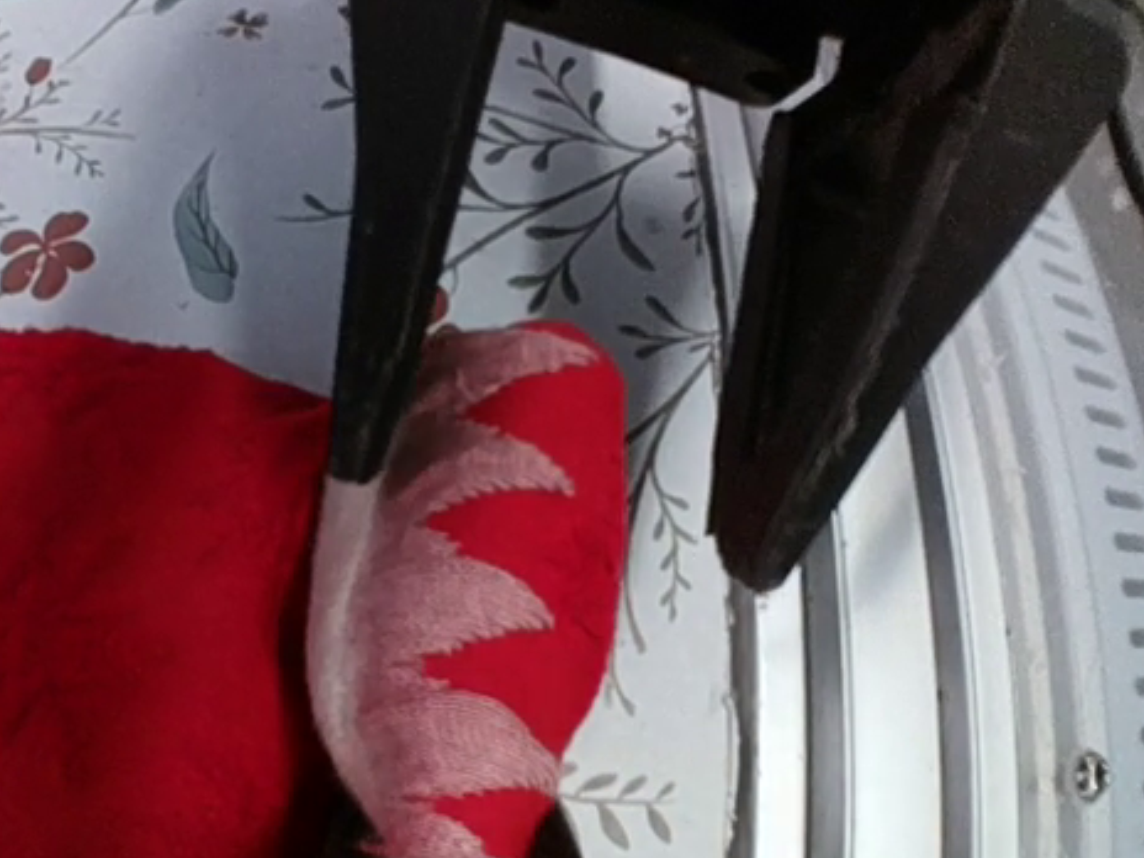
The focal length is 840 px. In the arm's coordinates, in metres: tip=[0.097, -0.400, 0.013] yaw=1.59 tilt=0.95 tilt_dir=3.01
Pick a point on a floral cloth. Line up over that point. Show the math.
Floral cloth: at (8, 70)
Spot straight below the gripper: (450, 805)
Offset right in the image ≈ -0.090 m
Offset up in the image ≈ 0.128 m
Image right, in the arm's axes = (cos(yaw), sin(yaw)) = (cos(1.59), sin(1.59)) = (-0.019, 1.000)
Image up, in the arm's axes = (-sin(yaw), cos(yaw)) = (-1.000, -0.019)
Move = offset right * image right + offset up * image up = -0.090 * (-0.019, 1.000) + 0.128 * (-1.000, -0.019) = (-0.126, -0.092) m
Goal = tip + move = (0.097, -0.400) + (-0.126, -0.092) = (-0.029, -0.492) m
Distance to move = sqrt((-0.126)^2 + (-0.092)^2) = 0.156 m
Already lined up (within 0.02 m)? 0.156 >= 0.02, so no
